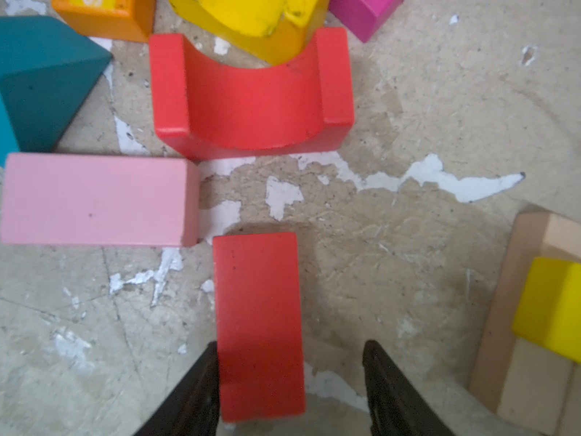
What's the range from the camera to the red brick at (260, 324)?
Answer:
8.6 cm.
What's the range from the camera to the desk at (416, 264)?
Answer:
10.5 cm.
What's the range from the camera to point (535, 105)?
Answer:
11.0 cm.
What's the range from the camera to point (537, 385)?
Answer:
9.1 cm.
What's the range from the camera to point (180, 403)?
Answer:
6.5 cm.
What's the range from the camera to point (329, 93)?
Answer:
7.5 cm.
